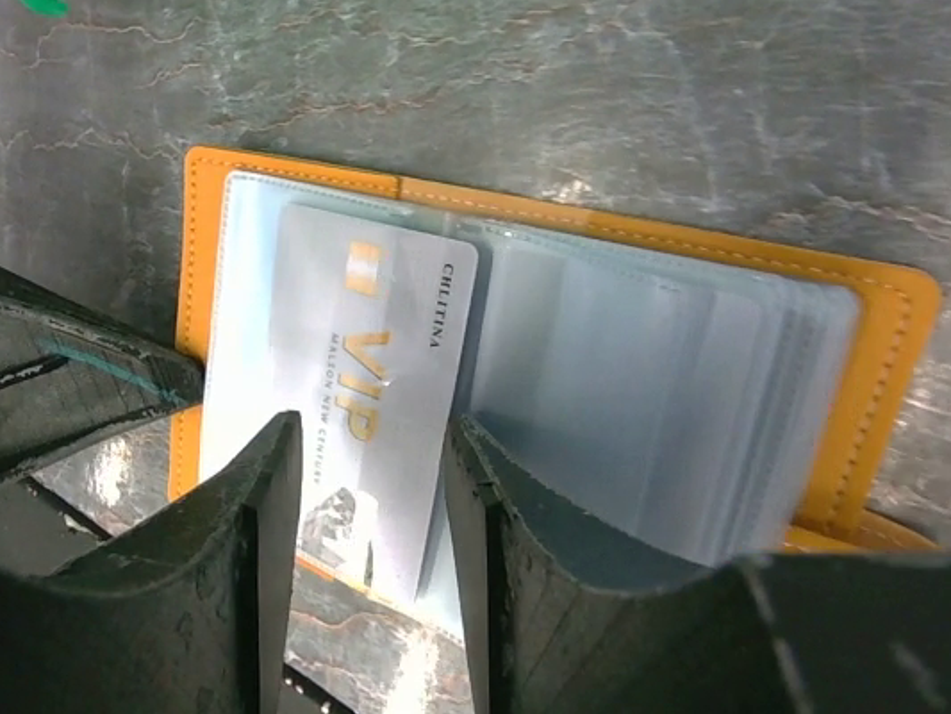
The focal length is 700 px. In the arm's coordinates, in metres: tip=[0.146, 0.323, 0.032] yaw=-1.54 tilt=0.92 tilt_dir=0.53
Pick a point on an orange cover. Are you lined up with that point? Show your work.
Orange cover: pixel (898, 297)
Spot straight below the gripper: (407, 418)
Error right in the picture: about 0.092 m
Error up in the picture: about 0.029 m
Picture right, in the arm's axes = (cos(yaw), sin(yaw)) = (cos(-1.54), sin(-1.54)) = (0.031, -1.000)
Picture up, in the arm's axes = (-sin(yaw), cos(yaw)) = (1.000, 0.031)
Move = error right * picture right + error up * picture up = 0.092 * (0.031, -1.000) + 0.029 * (1.000, 0.031) = (0.032, -0.091) m
Goal = tip + move = (0.146, 0.323) + (0.032, -0.091) = (0.178, 0.232) m
Distance to move = sqrt(0.032^2 + (-0.091)^2) = 0.096 m
Lined up (within 0.02 m)? 0.096 >= 0.02, so no
